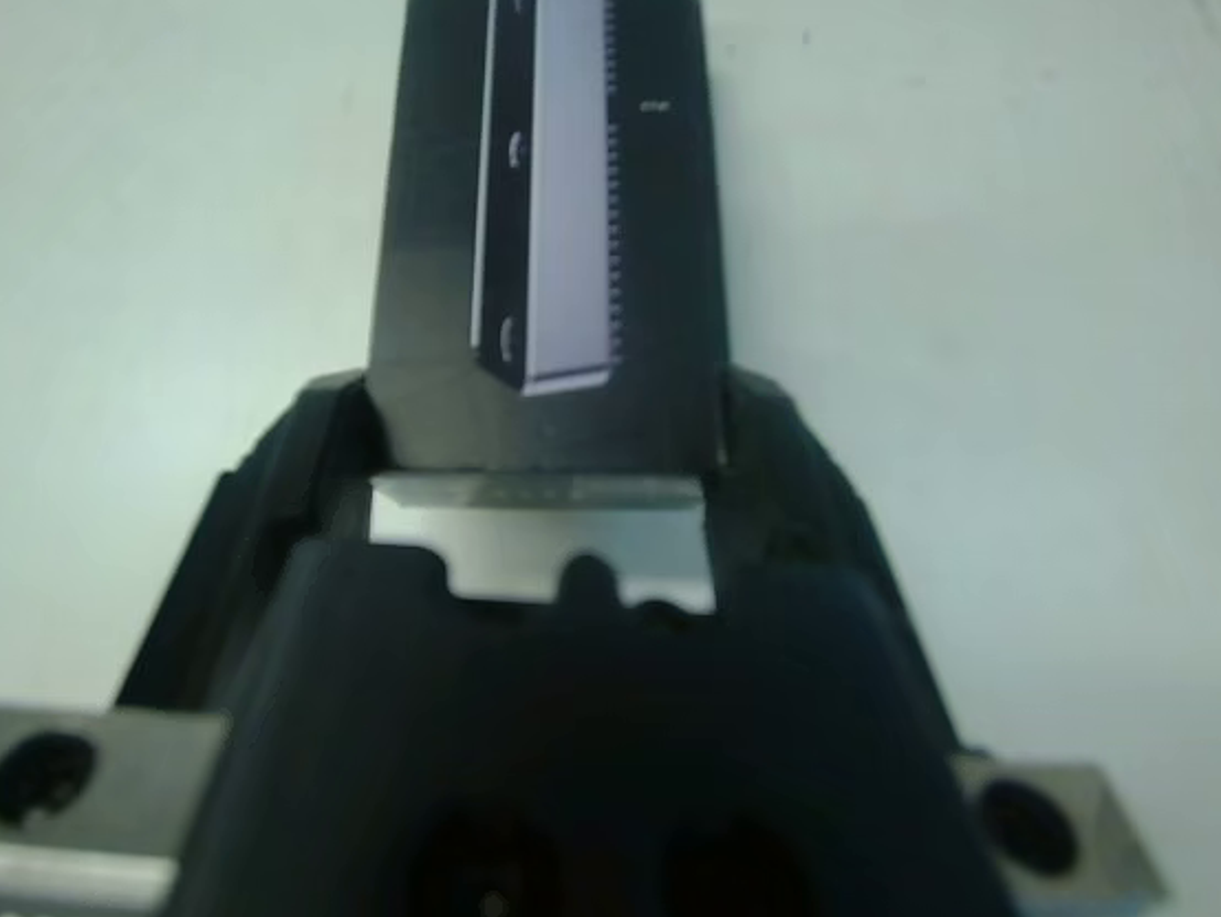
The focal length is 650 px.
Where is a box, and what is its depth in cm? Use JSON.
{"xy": [552, 349], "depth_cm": 10.5}
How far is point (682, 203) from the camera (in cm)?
11.0
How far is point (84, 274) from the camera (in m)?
0.16
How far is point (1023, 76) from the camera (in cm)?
16.7
